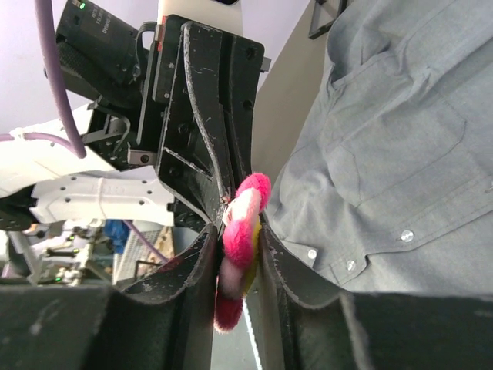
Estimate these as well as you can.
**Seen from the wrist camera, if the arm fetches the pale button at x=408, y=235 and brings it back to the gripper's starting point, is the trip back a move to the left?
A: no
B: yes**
B

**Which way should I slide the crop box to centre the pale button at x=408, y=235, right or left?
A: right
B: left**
A

